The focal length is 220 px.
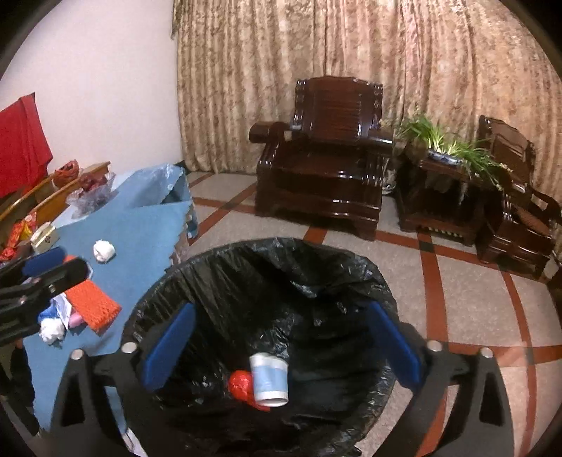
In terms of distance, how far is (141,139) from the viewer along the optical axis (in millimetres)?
1780

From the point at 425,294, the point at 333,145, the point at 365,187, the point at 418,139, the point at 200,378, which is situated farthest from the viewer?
the point at 333,145

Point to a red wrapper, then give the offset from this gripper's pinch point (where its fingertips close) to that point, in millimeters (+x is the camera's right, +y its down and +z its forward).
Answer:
(241, 383), offset (-66, 195, 157)

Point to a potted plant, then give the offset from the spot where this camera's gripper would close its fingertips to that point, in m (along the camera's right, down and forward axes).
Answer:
[446, 151], offset (1.054, -0.597, 0.863)

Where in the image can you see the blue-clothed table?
(141, 229)

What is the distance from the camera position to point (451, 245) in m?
1.136

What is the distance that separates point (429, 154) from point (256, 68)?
173.2 cm

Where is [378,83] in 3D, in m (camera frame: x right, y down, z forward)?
(0.742, -1.195, 1.214)

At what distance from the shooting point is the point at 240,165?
2273 millimetres

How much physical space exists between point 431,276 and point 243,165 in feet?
6.780

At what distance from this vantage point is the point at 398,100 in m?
1.270

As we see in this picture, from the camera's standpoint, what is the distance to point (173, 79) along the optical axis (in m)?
1.832

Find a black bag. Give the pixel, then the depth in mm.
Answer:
(281,267), 346 mm

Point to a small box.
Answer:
(44, 237)

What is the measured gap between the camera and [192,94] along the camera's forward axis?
76.17 inches

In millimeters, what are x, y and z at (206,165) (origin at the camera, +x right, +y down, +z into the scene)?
(-909, -896, 2395)

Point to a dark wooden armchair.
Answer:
(323,155)

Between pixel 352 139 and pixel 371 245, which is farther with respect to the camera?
pixel 352 139

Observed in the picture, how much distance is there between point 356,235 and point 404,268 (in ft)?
1.239

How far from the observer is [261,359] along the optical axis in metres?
0.311

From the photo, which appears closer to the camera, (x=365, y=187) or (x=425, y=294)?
(x=425, y=294)

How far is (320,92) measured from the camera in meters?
1.436

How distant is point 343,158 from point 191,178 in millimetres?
1722
